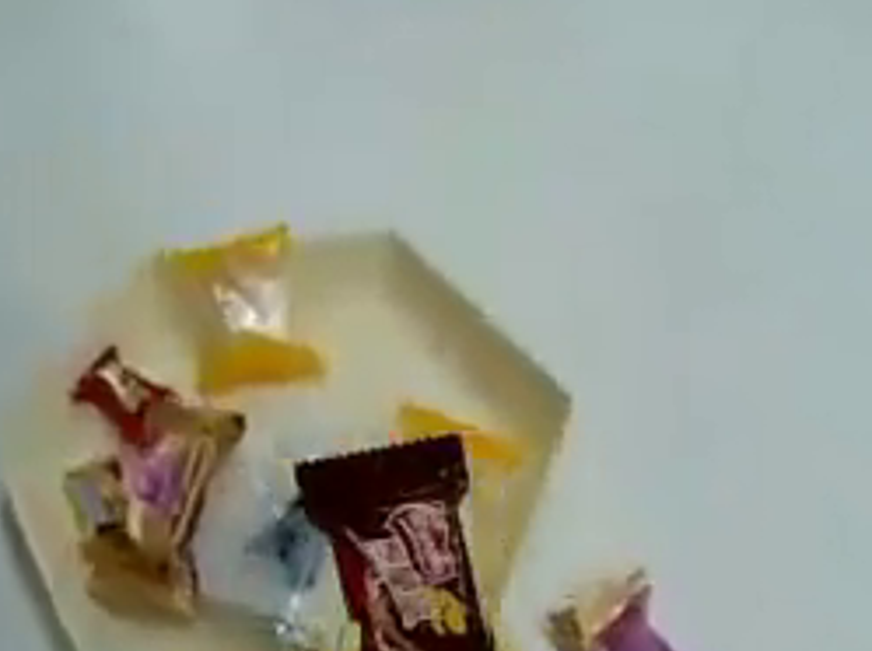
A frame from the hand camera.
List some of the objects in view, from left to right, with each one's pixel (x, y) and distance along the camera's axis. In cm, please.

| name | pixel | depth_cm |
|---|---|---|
| yellow candy wrapper | [236, 288] | 30.7 |
| clear plastic packet | [257, 551] | 24.7 |
| yellow candy wrapper | [492, 456] | 26.9 |

